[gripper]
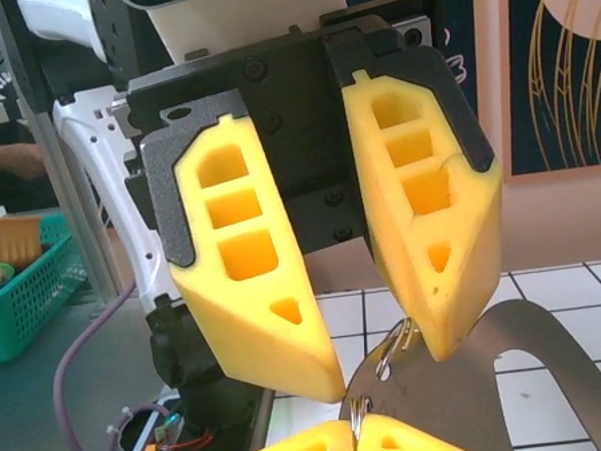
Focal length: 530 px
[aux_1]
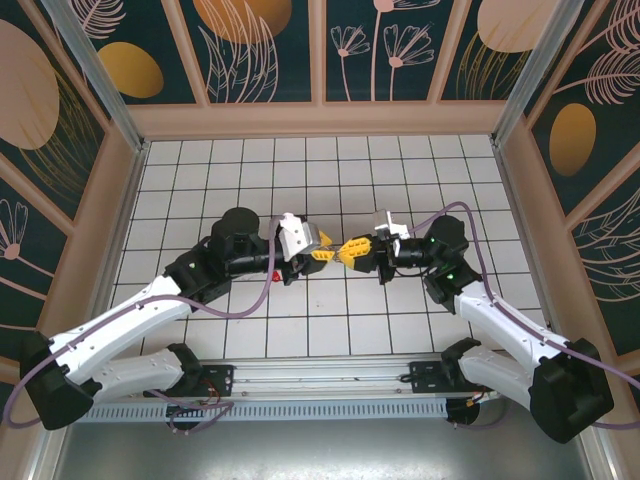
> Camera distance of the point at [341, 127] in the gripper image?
That's 14.7 centimetres.
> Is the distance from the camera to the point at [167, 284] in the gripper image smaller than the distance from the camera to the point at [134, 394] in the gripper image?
Yes.
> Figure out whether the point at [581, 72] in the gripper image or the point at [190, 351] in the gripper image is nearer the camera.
The point at [190, 351] in the gripper image, I think.
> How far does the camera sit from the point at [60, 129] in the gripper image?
Looks like 46.5 centimetres.
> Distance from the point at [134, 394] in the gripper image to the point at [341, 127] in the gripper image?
My estimate is 54.0 centimetres.
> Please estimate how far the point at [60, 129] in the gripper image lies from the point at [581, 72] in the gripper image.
About 61.5 centimetres apart.
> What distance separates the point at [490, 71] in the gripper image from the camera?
About 68.1 centimetres from the camera.
